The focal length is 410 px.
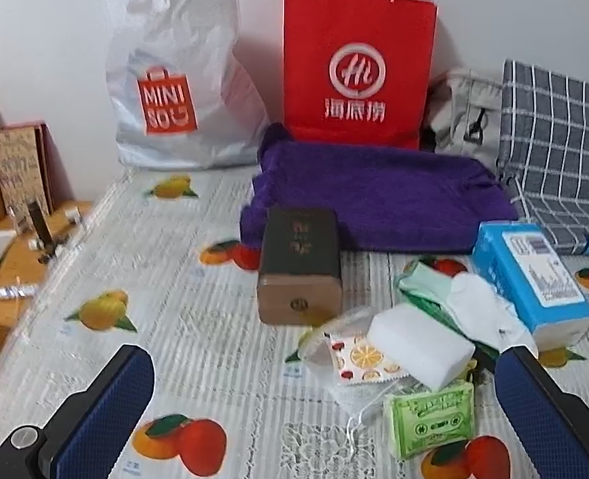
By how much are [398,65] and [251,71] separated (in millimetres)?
275

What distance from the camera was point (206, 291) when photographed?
0.45 m

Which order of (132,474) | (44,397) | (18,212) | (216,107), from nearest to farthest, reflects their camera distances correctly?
(132,474)
(44,397)
(216,107)
(18,212)

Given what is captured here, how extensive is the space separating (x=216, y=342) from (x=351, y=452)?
0.550ft

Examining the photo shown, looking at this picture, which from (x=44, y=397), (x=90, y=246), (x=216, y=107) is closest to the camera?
(x=44, y=397)

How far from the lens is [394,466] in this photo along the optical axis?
295 mm

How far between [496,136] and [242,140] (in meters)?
0.42

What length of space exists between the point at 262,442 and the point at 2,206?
35.49 inches

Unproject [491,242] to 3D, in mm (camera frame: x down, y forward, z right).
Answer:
(4, 430, 224)

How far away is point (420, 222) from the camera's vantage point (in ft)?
1.78

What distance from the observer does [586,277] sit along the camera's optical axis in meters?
0.46

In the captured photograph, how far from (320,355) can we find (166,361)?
0.15m

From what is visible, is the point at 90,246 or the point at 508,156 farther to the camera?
the point at 508,156

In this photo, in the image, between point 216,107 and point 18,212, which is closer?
point 216,107

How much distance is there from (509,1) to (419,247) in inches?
20.17

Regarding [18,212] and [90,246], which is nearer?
[90,246]

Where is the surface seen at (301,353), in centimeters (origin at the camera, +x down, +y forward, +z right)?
(10.8, 38.0, 0.6)

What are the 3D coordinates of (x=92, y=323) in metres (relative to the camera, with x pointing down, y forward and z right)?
(0.091, 0.401, -0.221)

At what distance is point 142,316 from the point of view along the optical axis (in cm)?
41.5

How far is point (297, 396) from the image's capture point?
0.35 m

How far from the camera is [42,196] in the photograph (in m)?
0.81

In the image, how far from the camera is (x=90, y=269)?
464mm

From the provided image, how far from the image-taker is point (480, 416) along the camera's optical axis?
32.5 cm
